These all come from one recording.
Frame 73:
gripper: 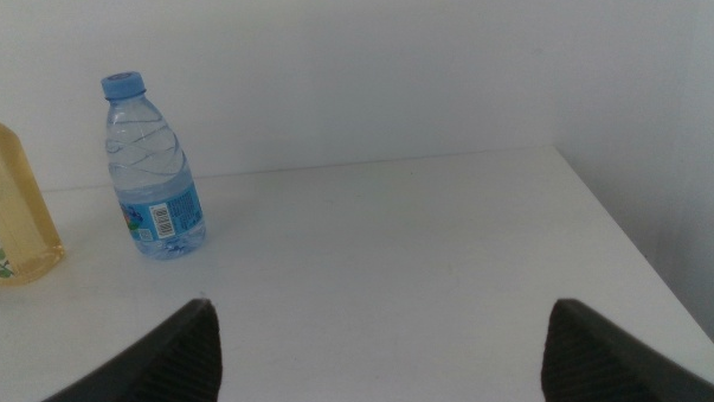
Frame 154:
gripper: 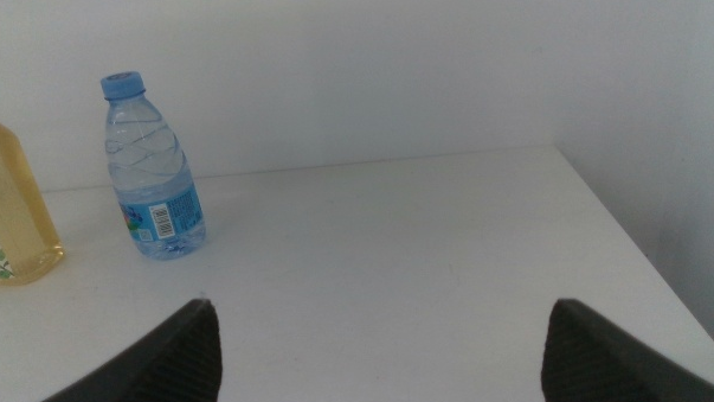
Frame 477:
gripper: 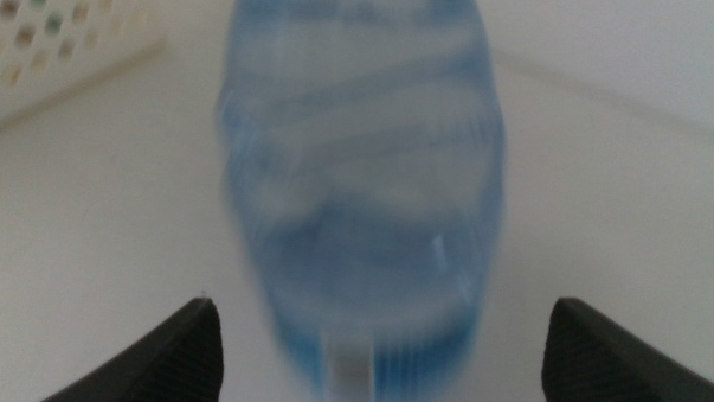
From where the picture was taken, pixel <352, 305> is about twenty-two centimetres away.
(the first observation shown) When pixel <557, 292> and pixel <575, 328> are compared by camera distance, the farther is pixel <557, 292>.
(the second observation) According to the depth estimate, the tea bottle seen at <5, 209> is forty-six centimetres from the camera.
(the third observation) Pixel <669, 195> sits twenty-five centimetres from the camera.
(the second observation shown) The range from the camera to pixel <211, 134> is sixty-four centimetres.
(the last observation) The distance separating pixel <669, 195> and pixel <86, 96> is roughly thirty-two centimetres.
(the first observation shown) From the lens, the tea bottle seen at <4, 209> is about forty-six centimetres away.
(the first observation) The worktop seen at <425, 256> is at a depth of forty-seven centimetres.
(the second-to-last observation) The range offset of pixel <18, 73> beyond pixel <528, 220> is ten centimetres.
